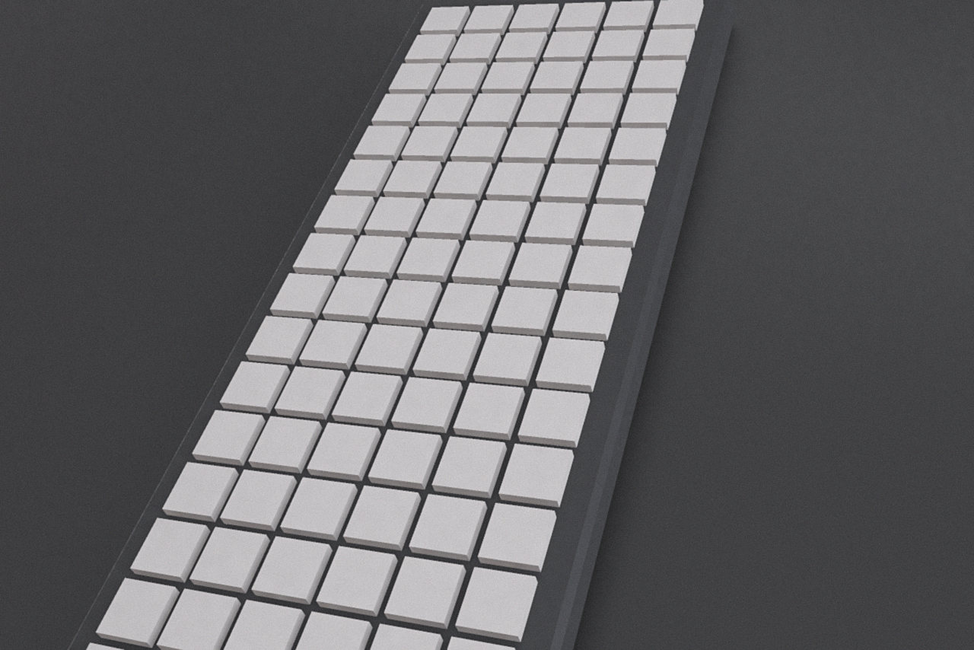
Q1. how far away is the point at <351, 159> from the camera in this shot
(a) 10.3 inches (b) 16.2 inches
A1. b

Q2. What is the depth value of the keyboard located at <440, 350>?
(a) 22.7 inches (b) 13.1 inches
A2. b

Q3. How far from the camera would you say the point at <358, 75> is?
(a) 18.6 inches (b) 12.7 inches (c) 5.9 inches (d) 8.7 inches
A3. a

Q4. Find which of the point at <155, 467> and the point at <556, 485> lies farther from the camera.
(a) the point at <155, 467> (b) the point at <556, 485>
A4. a

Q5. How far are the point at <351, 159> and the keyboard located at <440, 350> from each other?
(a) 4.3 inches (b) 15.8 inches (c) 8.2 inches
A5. a

